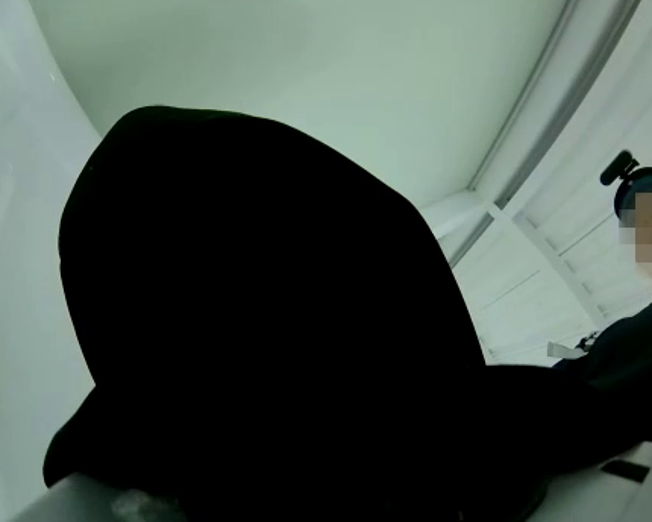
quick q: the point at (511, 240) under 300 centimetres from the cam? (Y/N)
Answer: Y
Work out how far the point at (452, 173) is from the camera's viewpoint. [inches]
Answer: 49 inches
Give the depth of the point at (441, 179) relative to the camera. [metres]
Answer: 1.25 metres
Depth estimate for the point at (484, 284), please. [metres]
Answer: 2.11 metres
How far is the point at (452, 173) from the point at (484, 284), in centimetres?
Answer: 149 centimetres
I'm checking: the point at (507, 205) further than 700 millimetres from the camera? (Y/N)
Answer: Y
